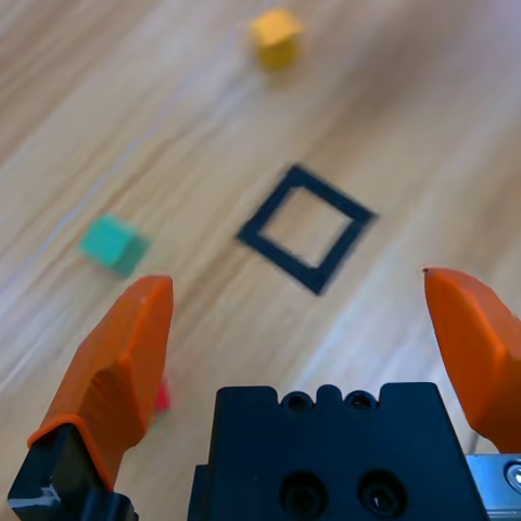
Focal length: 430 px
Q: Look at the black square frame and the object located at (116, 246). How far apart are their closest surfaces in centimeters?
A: 8.4 cm
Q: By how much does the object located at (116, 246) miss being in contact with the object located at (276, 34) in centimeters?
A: 22.7 cm
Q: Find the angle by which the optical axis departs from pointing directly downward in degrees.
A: 17 deg
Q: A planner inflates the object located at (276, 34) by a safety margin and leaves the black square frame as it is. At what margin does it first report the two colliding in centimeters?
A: 11.5 cm
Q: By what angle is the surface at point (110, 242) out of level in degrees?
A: 1 deg
